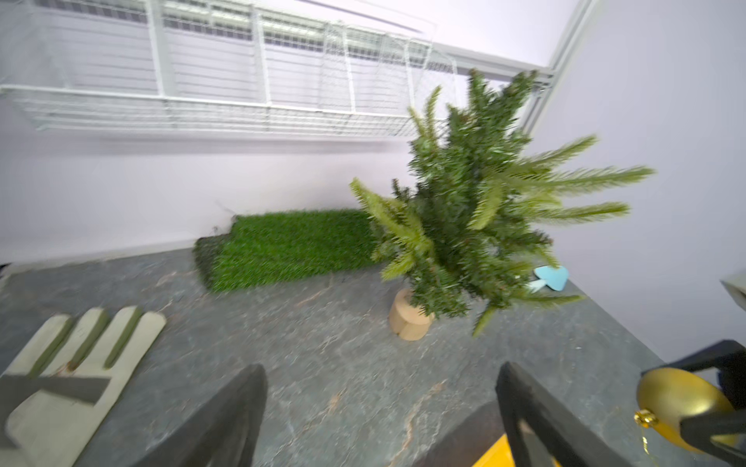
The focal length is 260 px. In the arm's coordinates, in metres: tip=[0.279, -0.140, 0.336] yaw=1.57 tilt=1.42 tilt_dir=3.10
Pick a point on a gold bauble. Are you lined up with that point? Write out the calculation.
Gold bauble: pixel (674, 394)
Spot straight below the gripper: below the image
Gap right in the image: about 0.250 m
Gap up in the image: about 0.045 m
Image right, in the arm's axes = (cos(yaw), sin(yaw)) = (cos(1.57), sin(1.57)) = (0.001, 1.000)
Image up, in the arm's axes = (-sin(yaw), cos(yaw)) = (-1.000, 0.001)
Move = gap right * image right + gap up * image up = 0.250 * (0.001, 1.000) + 0.045 * (-1.000, 0.001) = (-0.045, 0.250) m
Goal = tip + move = (0.279, -0.140) + (-0.045, 0.250) = (0.234, 0.110) m
Distance to move = sqrt((-0.045)^2 + 0.250^2) = 0.254 m
Lined up (within 0.02 m)? 0.254 >= 0.02, so no
